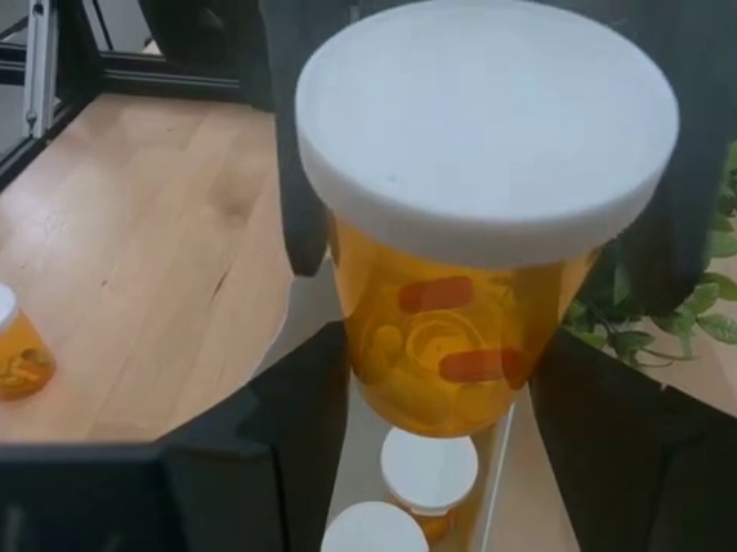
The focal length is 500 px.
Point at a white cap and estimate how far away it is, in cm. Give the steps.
Pixel: (490, 123)
Endpoints: (298, 134), (676, 134)
Size in pixels = 676 - 298 = 378 px
True size ≈ 4.5 cm
Depth = focal length · true size / size in pixels = 500 · 4.5 / 378 = 6.0 cm
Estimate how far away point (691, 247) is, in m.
0.106
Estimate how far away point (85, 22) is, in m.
0.567
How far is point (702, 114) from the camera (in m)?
0.110
